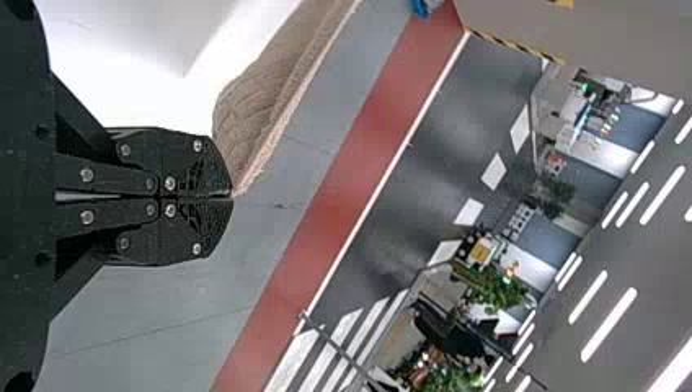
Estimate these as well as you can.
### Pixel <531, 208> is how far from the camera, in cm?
1318.6

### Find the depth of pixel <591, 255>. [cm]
942.3

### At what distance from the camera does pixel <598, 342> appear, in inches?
194.1

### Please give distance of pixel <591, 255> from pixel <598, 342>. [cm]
540.8

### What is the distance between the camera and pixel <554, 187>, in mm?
12743

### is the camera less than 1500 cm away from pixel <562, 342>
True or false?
True

